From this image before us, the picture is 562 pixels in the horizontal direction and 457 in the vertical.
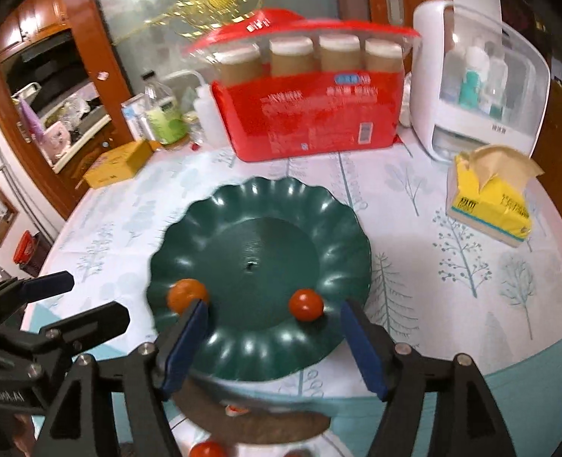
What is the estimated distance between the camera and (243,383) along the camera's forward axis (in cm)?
17.1

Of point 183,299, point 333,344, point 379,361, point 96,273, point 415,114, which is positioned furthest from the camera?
point 415,114

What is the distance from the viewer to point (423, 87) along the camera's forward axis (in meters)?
0.27

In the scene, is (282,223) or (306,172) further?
(306,172)

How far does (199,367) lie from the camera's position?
0.533 feet

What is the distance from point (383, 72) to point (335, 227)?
226 mm

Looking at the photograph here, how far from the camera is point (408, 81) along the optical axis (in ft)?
1.19

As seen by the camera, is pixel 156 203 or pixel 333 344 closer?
pixel 333 344

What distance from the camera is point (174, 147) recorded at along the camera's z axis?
0.47 metres

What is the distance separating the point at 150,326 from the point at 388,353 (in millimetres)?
246

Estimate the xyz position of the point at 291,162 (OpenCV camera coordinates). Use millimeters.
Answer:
(18, -106, 362)

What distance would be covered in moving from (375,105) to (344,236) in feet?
0.68

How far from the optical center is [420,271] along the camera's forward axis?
0.21 metres

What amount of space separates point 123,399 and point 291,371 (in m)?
0.20

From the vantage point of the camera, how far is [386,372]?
65 millimetres

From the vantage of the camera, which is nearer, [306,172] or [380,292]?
[380,292]

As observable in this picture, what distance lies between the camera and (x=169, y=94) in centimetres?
39.4

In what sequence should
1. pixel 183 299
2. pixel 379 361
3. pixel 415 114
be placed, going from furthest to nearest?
pixel 415 114 > pixel 183 299 > pixel 379 361

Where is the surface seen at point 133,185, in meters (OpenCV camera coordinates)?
(-0.313, -0.096, 0.414)

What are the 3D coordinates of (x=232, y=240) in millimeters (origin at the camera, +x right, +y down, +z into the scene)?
(-57, 14, 269)

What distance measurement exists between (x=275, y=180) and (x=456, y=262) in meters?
0.25

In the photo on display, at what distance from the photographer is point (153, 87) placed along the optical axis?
0.36 m
